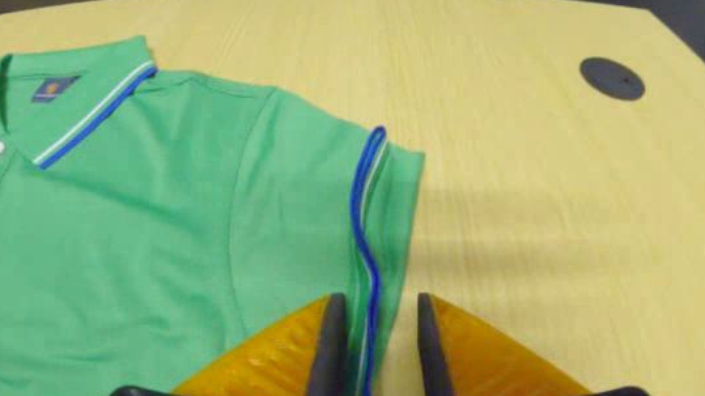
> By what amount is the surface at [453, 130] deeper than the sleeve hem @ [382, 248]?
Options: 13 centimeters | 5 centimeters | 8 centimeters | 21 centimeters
5 centimeters
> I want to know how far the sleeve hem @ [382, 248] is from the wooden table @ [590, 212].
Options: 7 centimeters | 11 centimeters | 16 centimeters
11 centimeters
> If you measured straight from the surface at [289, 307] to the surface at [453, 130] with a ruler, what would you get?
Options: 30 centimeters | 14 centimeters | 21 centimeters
14 centimeters
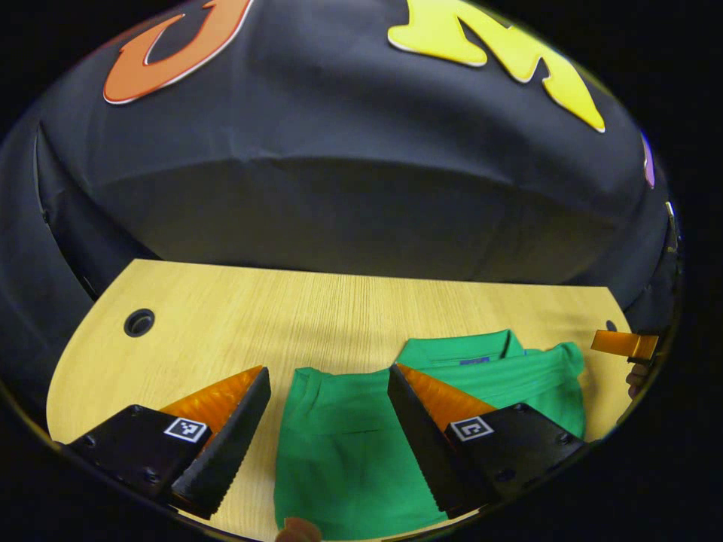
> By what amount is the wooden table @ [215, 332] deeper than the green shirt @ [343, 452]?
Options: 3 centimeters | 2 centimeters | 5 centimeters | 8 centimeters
8 centimeters
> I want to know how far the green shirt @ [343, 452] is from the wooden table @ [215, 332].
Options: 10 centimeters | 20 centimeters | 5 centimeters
20 centimeters
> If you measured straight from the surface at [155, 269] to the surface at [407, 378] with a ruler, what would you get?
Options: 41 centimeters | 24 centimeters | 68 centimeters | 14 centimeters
41 centimeters
